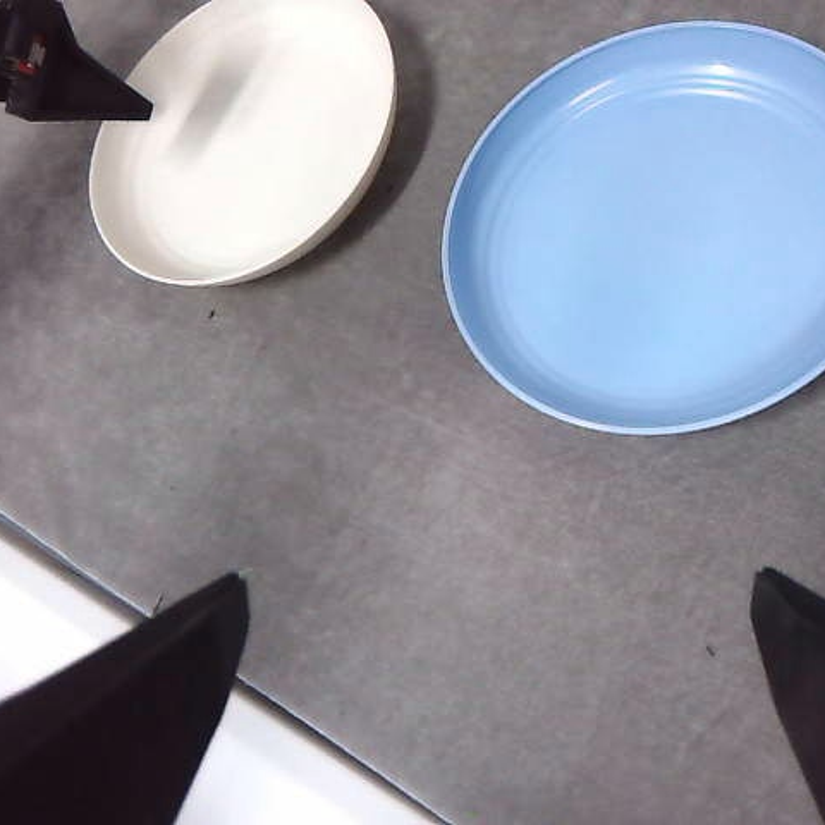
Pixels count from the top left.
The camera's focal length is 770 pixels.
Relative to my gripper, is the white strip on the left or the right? Left.
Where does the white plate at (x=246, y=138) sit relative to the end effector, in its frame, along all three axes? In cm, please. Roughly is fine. 15 cm to the left, then 6 cm up, then 39 cm forward.
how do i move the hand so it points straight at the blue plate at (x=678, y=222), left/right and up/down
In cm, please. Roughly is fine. 8 cm to the right, then 2 cm up.
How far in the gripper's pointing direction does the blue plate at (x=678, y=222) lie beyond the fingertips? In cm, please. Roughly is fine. 26 cm.
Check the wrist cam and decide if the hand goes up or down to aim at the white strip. Down.
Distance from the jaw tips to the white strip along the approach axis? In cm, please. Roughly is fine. 24 cm.
